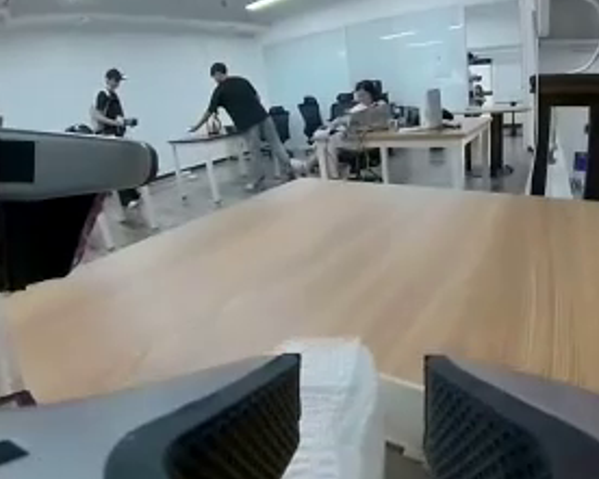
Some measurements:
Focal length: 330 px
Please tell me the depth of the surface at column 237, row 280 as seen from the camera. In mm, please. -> about 476 mm
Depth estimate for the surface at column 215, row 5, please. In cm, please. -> about 519.7 cm
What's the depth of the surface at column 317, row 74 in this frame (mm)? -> about 5478 mm
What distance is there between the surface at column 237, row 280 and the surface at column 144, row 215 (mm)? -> about 3839 mm
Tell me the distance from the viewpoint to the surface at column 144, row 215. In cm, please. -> about 386.4 cm
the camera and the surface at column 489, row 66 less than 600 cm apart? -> yes
